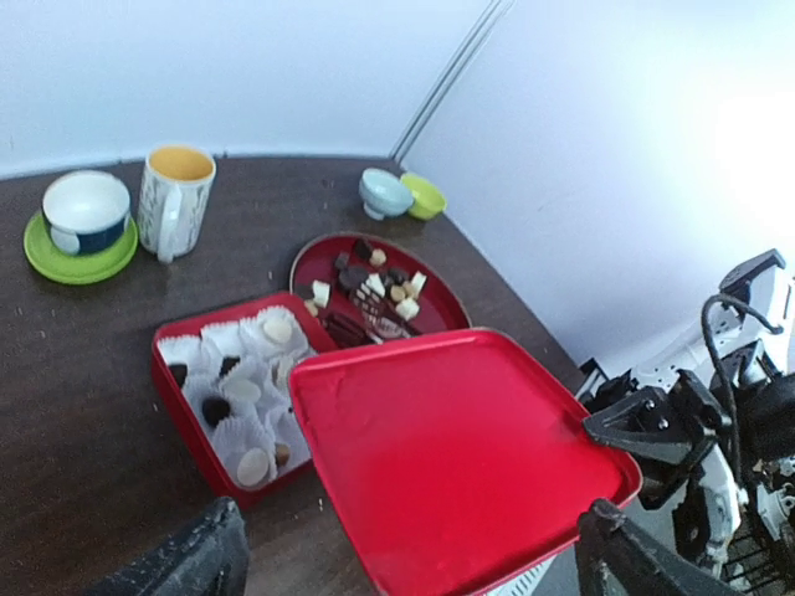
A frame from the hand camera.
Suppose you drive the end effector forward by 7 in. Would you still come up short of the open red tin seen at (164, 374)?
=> Yes
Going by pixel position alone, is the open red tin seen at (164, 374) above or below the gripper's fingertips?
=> Above
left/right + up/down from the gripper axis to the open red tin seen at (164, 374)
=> 225 mm left and 104 mm down
